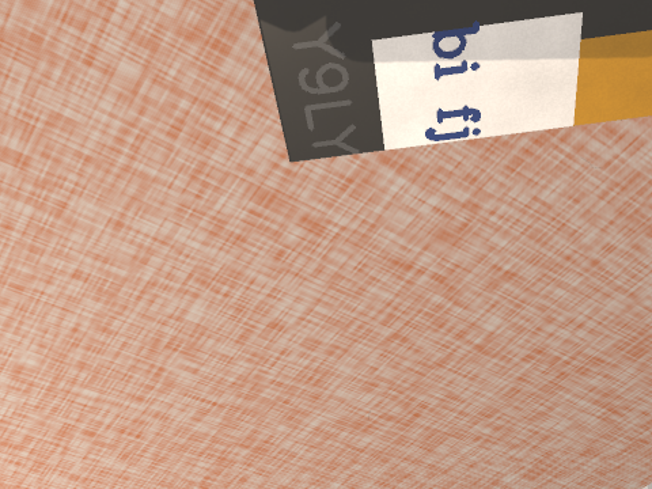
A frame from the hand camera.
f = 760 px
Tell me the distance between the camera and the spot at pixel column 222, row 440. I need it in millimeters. approximately 495 mm
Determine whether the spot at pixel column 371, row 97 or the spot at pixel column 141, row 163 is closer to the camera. the spot at pixel column 371, row 97
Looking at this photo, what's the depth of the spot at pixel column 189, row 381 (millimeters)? approximately 453 mm
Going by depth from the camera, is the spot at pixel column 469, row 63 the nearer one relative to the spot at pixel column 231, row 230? yes
